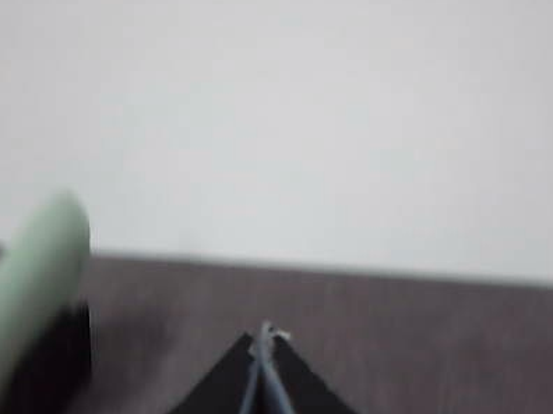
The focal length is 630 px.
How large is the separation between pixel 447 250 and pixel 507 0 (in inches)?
11.89

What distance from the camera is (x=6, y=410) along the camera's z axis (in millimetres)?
454

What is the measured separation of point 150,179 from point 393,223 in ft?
1.031

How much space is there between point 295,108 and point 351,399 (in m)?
0.360

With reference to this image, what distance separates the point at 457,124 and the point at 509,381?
30.8cm

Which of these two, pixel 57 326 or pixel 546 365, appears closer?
pixel 57 326

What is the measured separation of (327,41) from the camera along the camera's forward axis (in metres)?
0.739

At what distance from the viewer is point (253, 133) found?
776 mm

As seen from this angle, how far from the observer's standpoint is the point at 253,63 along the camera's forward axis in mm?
751

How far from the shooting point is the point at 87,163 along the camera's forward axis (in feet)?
2.623

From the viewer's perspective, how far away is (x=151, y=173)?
31.44 inches

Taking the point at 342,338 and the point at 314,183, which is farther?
the point at 314,183

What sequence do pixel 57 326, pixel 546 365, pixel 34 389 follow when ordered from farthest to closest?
1. pixel 546 365
2. pixel 57 326
3. pixel 34 389

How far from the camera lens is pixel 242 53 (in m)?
0.749

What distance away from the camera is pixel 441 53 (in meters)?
0.736

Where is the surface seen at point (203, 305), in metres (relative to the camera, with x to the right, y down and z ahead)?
(-0.083, 0.113, 0.708)

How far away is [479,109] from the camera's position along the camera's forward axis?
0.751 m

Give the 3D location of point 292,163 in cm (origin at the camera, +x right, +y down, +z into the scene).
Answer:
(2.0, -5.4, 78.3)

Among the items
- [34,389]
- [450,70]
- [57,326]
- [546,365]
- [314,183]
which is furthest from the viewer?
[314,183]

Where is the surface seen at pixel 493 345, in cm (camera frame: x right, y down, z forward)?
(22.8, 14.6, 66.2)

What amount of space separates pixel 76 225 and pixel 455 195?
48.8cm

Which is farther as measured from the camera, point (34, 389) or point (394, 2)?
point (394, 2)

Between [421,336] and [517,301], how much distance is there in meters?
0.170
